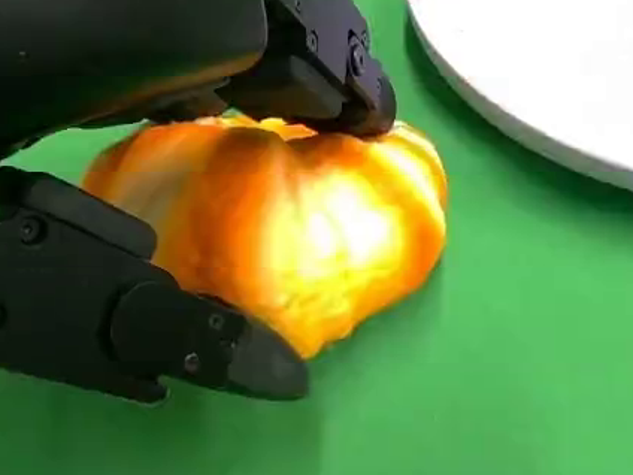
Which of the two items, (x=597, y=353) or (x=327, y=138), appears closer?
(x=327, y=138)

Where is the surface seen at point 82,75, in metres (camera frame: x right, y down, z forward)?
(-0.027, -0.019, 0.065)

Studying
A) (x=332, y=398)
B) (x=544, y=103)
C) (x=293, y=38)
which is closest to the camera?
(x=293, y=38)

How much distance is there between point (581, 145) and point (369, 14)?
0.377 ft

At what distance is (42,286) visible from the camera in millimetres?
81

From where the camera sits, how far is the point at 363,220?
140 millimetres

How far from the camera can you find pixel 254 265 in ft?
0.399

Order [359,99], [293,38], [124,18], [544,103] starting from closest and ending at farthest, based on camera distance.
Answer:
[124,18]
[293,38]
[359,99]
[544,103]

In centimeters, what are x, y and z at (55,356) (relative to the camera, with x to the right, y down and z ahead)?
(-3.7, 1.7, 8.3)

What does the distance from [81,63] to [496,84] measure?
0.636ft

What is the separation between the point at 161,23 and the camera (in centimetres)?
7.1

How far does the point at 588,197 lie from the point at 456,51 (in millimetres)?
78

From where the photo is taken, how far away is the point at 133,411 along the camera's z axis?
0.154 metres

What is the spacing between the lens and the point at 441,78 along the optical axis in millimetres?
234

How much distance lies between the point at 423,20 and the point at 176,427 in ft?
0.534

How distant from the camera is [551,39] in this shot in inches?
9.70

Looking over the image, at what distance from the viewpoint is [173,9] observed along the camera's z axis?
0.073 m

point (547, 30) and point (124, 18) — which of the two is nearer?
point (124, 18)

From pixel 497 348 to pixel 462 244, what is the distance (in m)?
0.036

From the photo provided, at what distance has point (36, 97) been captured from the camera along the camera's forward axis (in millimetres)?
63

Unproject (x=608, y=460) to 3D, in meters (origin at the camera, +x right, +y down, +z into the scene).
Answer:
(0.075, 0.057, 0.156)

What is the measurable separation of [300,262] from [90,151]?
0.114 metres

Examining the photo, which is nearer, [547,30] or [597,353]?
[597,353]
